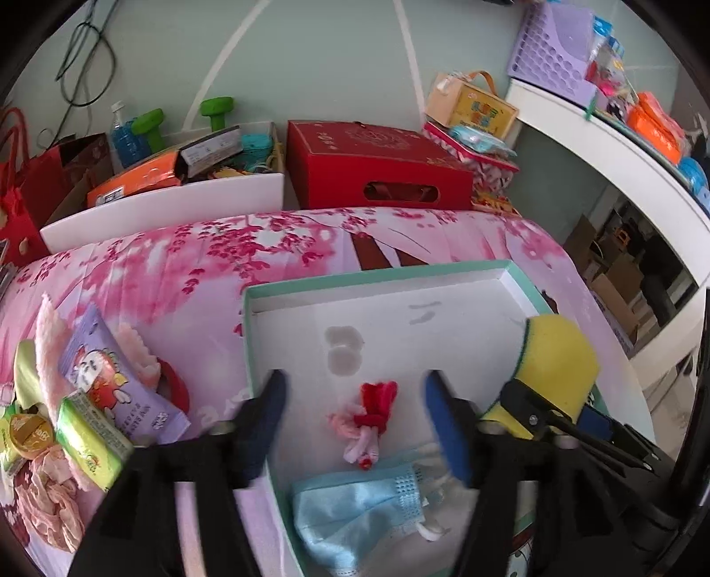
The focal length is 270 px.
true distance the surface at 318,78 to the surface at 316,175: 31.1 cm
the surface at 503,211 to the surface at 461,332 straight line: 46.1 cm
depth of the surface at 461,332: 23.9 cm
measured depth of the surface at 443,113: 49.9 cm
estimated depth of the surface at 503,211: 54.2 cm
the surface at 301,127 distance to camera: 44.0 cm
